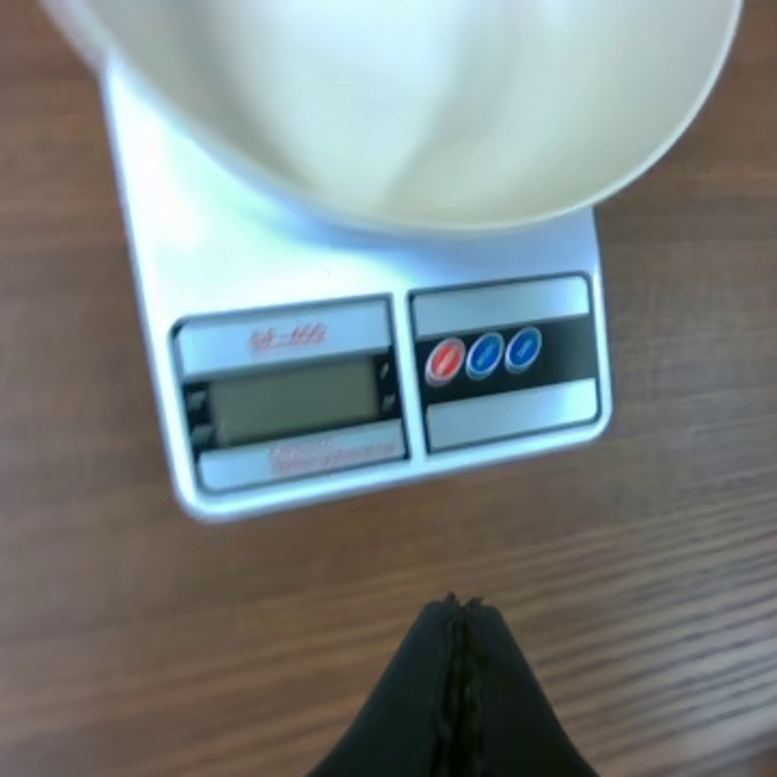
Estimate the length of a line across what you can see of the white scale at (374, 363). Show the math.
True size ≈ 15.0 cm
Opposite edges: (141, 299), (592, 223)
Size in pixels = √((592 − 141)² + (299 − 223)²) = 457 px
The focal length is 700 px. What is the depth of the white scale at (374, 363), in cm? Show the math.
Distance = focal length × true size / size in pixels = 700 × 15.0 / 457 = 23.0 cm
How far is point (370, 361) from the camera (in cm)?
22.7
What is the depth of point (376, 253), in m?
0.224
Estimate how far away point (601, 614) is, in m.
0.278
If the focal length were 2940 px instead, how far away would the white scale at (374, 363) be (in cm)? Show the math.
Distance = focal length × true size / size in pixels = 2940 × 15.0 / 457 = 96.5 cm
